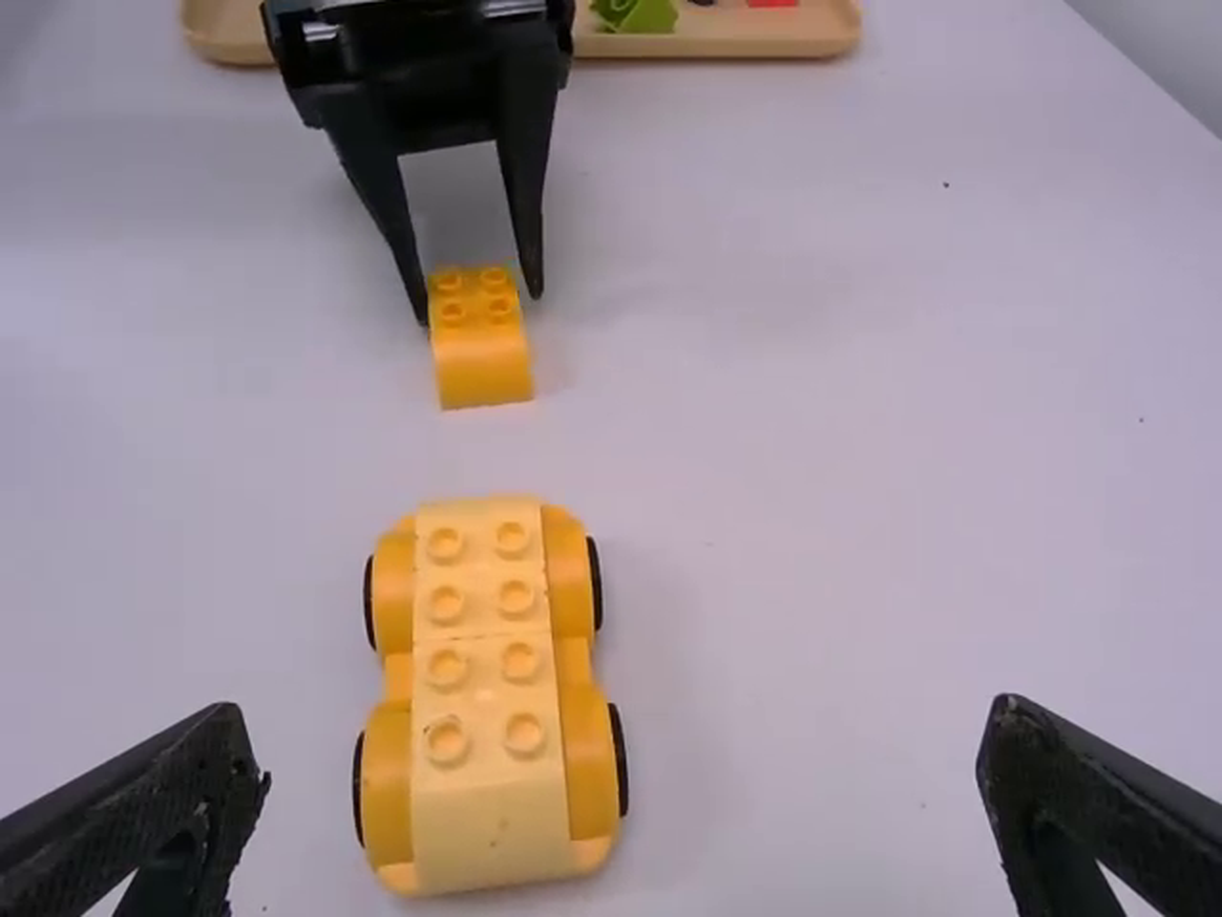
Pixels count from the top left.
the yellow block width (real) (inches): 1.2
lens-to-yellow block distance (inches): 9.8
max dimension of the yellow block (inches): 2.1
